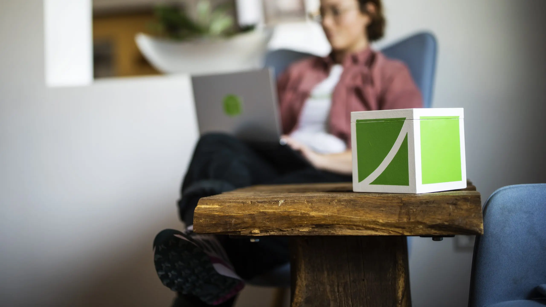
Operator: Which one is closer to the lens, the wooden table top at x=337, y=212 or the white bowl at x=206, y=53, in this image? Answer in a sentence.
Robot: Between the wooden table top at x=337, y=212 and the white bowl at x=206, y=53, the one closer to the camera is the wooden table top.
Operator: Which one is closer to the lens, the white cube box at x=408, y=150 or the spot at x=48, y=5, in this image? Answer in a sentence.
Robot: Between the white cube box at x=408, y=150 and the spot at x=48, y=5, the one closer to the camera is the white cube box at x=408, y=150.
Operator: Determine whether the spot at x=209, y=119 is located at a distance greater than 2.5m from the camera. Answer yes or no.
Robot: No
